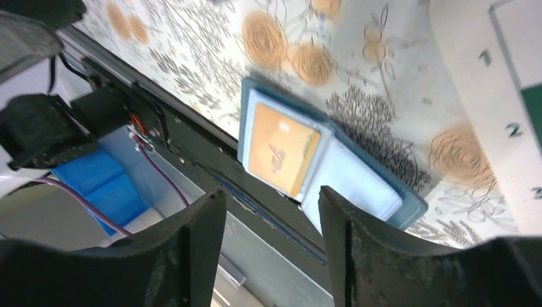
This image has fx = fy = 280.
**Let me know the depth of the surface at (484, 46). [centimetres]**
11.8

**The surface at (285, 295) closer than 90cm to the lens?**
Yes

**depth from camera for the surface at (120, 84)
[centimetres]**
38.8

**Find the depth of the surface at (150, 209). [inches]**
29.3

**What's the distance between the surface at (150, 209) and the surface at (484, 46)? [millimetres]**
781

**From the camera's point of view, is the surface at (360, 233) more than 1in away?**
Yes

